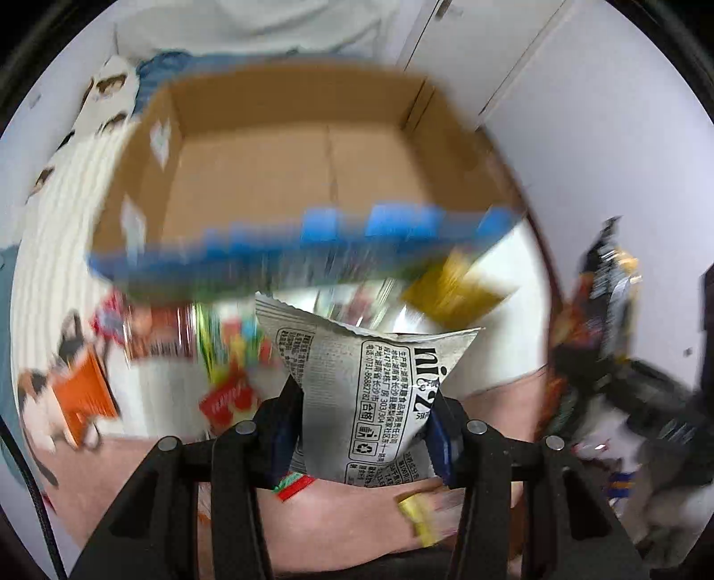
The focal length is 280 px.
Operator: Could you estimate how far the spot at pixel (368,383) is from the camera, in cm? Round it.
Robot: Looks like 9 cm.
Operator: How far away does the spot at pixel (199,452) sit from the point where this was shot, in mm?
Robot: 66 mm, roughly.
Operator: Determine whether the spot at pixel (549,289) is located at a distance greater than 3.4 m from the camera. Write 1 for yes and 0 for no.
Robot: 0
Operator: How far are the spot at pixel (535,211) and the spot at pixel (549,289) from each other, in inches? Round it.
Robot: About 21 in.
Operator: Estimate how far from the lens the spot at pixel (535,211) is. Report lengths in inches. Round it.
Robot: I'd say 58 in.
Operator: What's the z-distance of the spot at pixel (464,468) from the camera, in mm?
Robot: Roughly 65 mm from the viewpoint.
